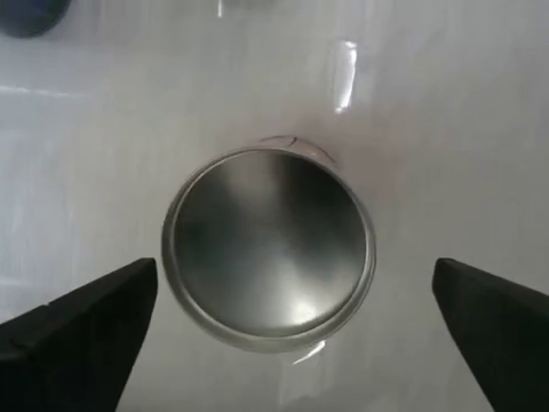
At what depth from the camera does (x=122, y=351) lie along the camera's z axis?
85 mm

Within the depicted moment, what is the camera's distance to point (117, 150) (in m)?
0.21

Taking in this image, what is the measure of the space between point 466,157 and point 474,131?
1.4 centimetres

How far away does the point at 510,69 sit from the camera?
191 millimetres

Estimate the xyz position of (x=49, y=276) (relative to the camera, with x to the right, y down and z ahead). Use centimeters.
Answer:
(-14.1, 4.4, 22.6)

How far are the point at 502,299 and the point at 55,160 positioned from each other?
0.22 metres

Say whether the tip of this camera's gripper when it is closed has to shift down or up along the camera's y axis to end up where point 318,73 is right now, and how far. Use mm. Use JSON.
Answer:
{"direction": "up", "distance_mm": 89}

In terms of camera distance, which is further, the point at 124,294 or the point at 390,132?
the point at 390,132

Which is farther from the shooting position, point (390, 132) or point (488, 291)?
point (390, 132)

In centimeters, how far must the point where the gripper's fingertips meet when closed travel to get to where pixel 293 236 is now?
1.3

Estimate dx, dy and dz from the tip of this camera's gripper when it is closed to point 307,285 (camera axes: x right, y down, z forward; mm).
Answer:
(4, 6, 11)

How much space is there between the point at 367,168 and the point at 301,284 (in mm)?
104

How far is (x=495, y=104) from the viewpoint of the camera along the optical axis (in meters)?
0.20

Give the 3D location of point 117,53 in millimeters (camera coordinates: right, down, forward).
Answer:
(-85, -82, 196)

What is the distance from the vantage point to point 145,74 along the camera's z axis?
0.20 m

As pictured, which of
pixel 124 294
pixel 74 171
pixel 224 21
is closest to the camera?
pixel 124 294

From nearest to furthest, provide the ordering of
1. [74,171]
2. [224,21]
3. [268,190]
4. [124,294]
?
[124,294] < [268,190] < [224,21] < [74,171]

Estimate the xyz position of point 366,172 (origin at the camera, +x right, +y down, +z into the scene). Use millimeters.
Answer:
(50, -18, 204)

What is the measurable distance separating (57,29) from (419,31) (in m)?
0.19

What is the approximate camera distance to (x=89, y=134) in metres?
0.21

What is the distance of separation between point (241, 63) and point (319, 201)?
0.11 metres

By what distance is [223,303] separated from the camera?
0.12m

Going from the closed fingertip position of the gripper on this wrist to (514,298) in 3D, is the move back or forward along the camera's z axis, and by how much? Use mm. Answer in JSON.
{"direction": "back", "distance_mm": 31}

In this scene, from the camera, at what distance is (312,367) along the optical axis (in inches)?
9.11

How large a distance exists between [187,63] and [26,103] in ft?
0.31

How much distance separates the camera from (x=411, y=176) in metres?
0.20
